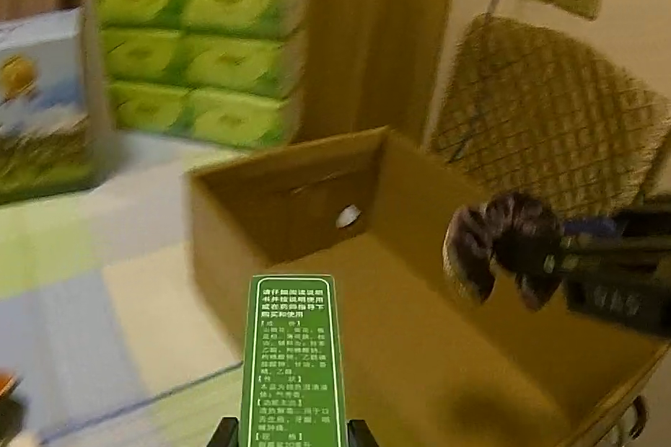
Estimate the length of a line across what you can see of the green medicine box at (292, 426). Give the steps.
Actual size ≈ 2.9 cm
Edges: (239, 426), (345, 426)
Size in the image = 345 - 239 = 106 px
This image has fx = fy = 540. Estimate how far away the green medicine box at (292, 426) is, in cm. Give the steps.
Depth = focal length × actual size / size in the image = 540 × 2.9 / 106 = 14.8 cm
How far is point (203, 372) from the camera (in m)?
0.45
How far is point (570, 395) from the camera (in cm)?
42.3
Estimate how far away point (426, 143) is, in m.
1.10
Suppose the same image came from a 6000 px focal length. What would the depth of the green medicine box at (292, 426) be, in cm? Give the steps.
Depth = focal length × actual size / size in the image = 6000 × 2.9 / 106 = 164.2 cm
